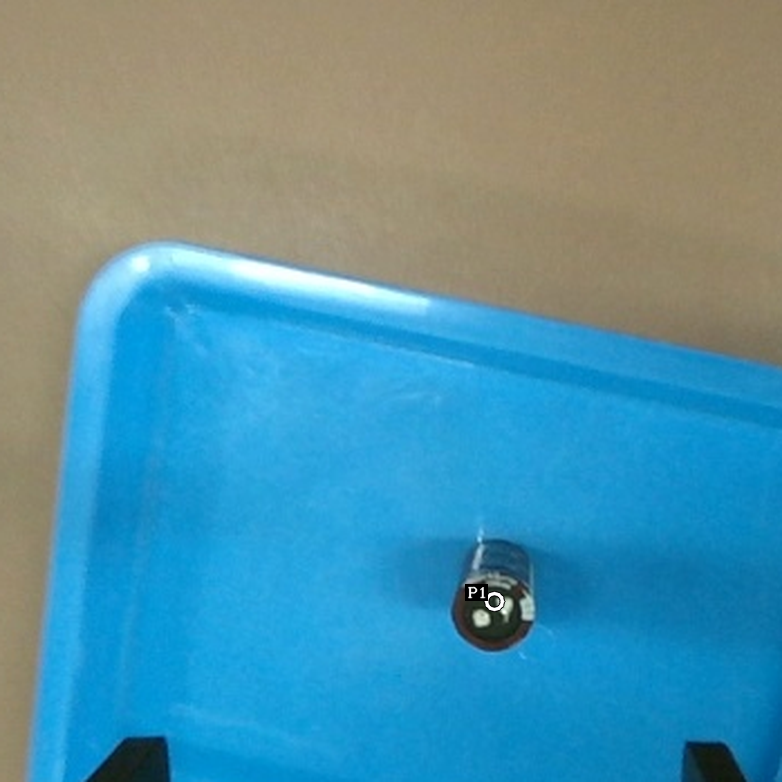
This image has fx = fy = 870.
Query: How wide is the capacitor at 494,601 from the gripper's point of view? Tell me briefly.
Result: Approximately 3 cm.
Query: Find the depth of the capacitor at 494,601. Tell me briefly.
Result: 31 cm from the camera.
